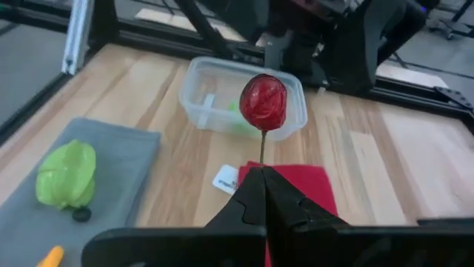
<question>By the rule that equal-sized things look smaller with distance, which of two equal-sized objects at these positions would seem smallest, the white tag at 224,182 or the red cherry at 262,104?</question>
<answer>The white tag</answer>
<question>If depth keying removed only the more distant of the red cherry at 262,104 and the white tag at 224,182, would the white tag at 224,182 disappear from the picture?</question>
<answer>Yes</answer>
